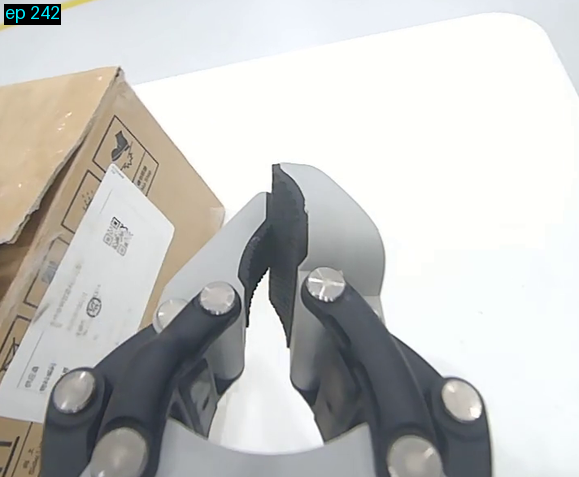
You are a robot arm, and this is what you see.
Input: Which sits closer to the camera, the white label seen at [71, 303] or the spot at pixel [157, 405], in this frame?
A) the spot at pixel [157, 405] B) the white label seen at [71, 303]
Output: A
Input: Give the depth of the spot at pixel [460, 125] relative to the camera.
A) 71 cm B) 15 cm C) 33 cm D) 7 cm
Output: C
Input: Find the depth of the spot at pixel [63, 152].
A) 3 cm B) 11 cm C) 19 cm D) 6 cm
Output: C
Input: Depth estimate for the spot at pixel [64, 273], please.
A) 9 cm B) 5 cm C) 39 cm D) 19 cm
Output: D
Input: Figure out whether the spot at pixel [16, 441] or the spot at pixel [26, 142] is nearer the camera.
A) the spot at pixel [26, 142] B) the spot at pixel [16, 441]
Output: B
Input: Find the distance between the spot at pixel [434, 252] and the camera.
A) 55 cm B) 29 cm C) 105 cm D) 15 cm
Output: B
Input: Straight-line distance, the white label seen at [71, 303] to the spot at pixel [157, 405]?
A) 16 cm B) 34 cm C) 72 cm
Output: A
